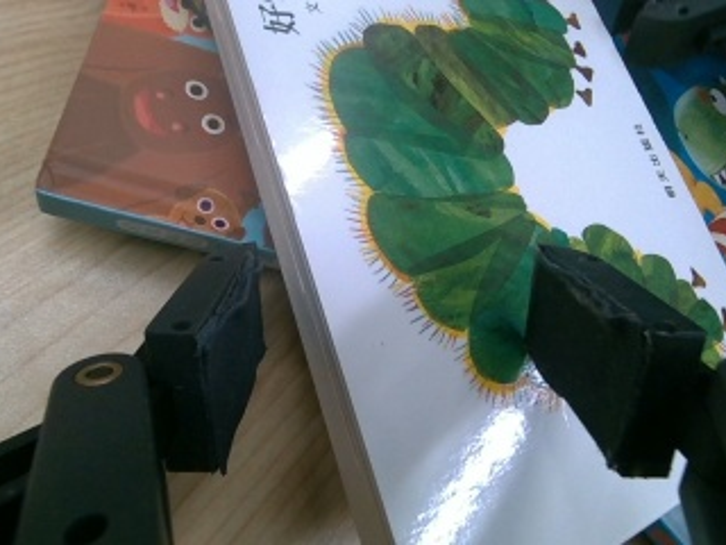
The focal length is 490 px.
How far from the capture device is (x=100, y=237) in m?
0.119

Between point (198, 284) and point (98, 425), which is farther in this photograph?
point (198, 284)

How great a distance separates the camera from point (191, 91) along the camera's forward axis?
11.8 cm

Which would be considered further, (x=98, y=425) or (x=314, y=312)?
(x=314, y=312)

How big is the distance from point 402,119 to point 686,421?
0.232 ft

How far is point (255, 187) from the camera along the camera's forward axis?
11.8 cm

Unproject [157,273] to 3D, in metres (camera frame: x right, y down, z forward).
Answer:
(-0.052, 0.000, 0.122)

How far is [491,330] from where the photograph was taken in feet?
0.304

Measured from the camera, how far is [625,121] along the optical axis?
0.481ft

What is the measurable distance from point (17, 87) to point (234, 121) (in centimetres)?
5.7

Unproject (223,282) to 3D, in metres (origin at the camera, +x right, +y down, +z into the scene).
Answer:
(-0.023, 0.002, 0.081)

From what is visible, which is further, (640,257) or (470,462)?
(640,257)

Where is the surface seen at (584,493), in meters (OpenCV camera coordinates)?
(0.040, 0.040, 0.089)

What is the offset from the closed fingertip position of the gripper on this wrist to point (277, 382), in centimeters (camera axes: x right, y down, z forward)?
(-2.8, 2.7, 1.5)

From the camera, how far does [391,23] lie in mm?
110

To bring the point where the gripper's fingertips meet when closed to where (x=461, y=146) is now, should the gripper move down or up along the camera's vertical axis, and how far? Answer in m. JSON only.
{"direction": "up", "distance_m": 0.029}

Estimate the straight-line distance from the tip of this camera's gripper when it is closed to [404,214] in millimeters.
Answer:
23

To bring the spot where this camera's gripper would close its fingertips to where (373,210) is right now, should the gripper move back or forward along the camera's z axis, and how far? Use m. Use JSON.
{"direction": "back", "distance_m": 0.021}

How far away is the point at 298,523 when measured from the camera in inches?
4.68

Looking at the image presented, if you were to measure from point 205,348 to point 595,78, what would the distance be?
139mm

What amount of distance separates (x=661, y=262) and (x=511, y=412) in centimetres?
6.7

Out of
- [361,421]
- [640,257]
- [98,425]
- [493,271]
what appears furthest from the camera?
[640,257]

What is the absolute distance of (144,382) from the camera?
6.5 centimetres

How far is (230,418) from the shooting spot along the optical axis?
7.6 centimetres

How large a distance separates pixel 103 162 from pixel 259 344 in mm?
54

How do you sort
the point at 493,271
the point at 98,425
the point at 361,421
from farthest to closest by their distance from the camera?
the point at 493,271 → the point at 361,421 → the point at 98,425

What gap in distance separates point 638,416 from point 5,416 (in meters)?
0.118
